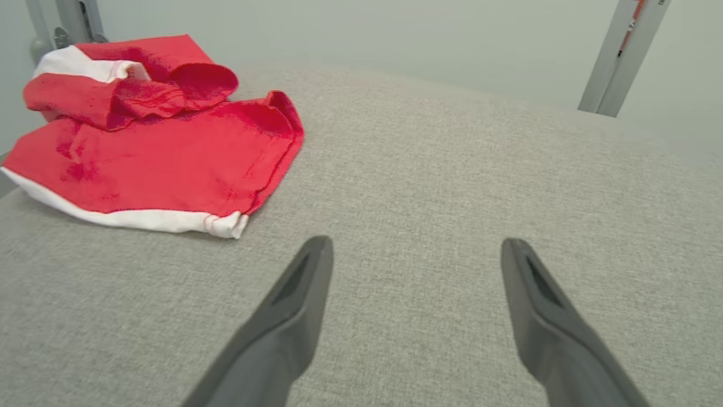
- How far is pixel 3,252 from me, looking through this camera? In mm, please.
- Estimated at 237 millimeters.
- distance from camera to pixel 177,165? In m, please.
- Somewhere near 0.298 meters.
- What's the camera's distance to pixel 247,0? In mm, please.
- It's 826 millimeters away.
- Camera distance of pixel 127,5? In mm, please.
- 895 millimeters, roughly.
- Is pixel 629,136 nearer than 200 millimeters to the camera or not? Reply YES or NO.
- NO
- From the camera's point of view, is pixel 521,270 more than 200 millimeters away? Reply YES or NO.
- NO
